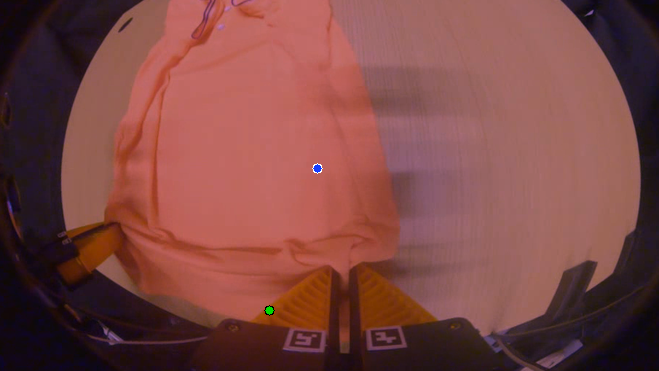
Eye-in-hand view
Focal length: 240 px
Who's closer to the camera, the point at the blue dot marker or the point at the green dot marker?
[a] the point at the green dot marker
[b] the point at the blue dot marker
a
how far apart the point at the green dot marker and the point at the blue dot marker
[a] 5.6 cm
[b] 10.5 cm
b
